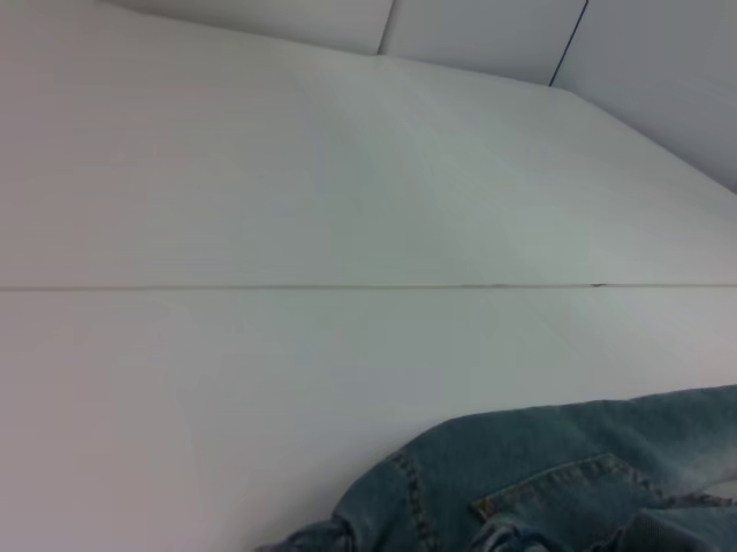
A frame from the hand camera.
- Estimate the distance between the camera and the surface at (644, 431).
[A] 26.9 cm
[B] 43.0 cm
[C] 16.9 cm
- B
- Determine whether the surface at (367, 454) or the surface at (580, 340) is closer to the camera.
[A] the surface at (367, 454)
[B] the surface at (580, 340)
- A
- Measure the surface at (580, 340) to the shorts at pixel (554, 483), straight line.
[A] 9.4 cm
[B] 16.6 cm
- B
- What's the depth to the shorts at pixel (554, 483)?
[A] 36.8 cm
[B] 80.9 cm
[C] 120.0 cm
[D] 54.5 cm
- A
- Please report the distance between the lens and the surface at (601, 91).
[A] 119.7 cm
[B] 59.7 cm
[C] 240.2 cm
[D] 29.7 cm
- A
